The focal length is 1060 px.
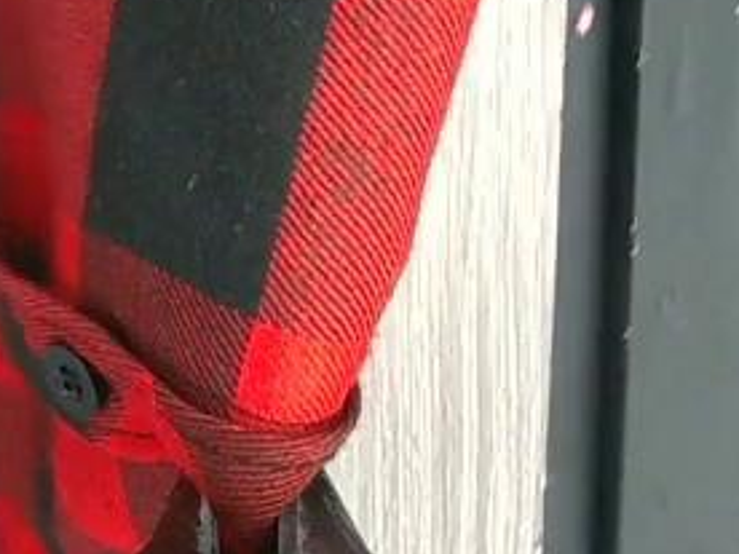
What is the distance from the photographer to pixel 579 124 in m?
0.351

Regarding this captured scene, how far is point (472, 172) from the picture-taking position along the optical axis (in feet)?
1.126

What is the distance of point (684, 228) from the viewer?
1.211ft

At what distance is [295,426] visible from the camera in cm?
12.9

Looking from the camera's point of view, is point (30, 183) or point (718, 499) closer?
point (30, 183)

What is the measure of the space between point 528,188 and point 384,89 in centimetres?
22.9

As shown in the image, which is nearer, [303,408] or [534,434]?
[303,408]

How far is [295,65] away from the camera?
0.128 m

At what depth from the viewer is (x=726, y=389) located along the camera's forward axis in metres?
0.388

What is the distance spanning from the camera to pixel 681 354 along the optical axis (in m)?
0.380

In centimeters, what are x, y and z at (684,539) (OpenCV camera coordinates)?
(11.7, 9.8, 39.7)

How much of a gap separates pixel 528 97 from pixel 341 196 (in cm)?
22.8

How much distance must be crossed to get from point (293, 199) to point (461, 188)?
0.219m

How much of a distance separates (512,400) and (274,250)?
9.73 inches

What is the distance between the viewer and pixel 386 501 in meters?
0.359

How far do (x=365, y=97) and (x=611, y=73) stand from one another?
243mm

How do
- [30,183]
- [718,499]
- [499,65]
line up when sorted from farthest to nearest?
[718,499] > [499,65] > [30,183]

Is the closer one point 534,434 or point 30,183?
point 30,183

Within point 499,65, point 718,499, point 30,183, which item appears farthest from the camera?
point 718,499

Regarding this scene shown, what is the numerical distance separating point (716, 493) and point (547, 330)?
99mm

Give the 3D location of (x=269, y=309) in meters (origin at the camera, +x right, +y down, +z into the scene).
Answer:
(-0.013, 0.004, 0.129)

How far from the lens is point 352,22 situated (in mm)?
125

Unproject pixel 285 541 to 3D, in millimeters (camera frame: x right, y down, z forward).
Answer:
(-9, 29, 112)
